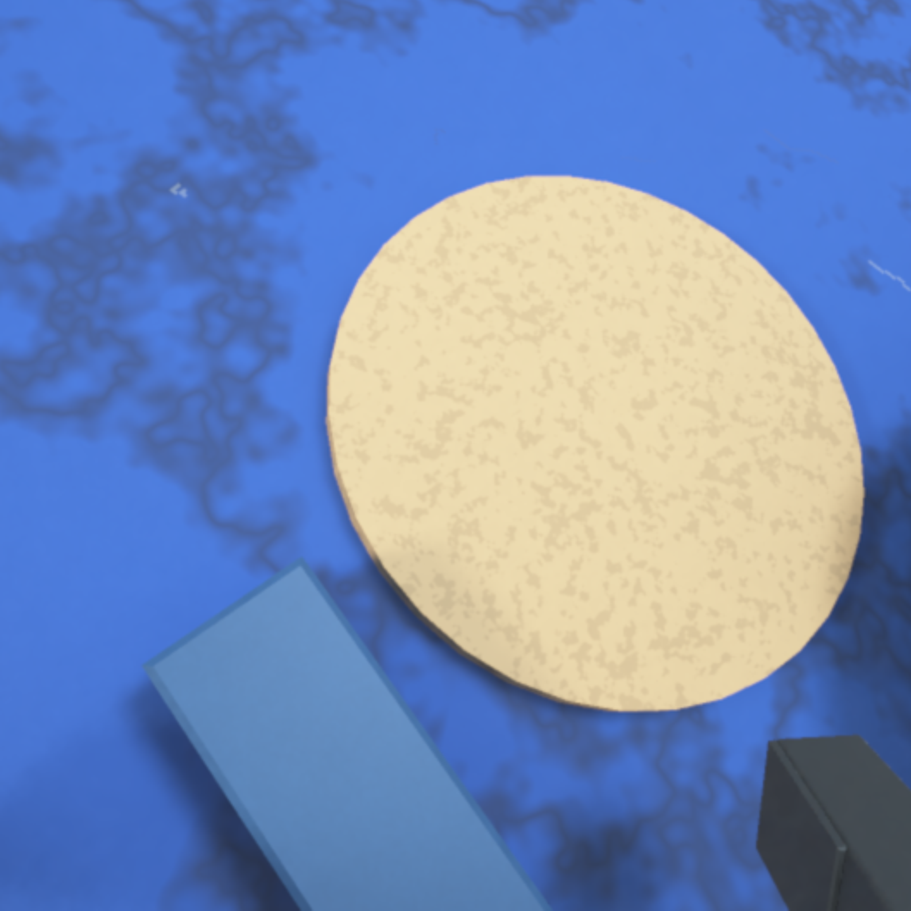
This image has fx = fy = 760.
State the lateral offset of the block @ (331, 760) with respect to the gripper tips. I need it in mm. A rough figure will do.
It's 3 mm left.
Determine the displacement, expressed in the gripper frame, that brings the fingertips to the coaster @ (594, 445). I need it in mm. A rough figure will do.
Travel 37 mm right, 26 mm up and 52 mm forward.
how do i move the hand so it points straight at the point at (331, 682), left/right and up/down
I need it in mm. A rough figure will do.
Move the gripper 3 mm left and 9 mm up.
